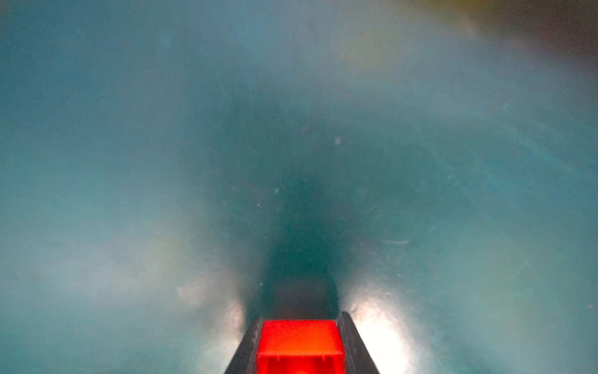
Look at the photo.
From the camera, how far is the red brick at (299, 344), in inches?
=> ~3.3 in.
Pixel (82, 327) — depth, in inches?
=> ~4.3 in.
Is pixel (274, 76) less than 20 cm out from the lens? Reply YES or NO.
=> YES.
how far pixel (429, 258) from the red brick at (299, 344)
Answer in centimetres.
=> ~7.1 cm.
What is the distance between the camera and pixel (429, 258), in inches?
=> ~3.9 in.
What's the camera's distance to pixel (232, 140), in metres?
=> ~0.098 m.
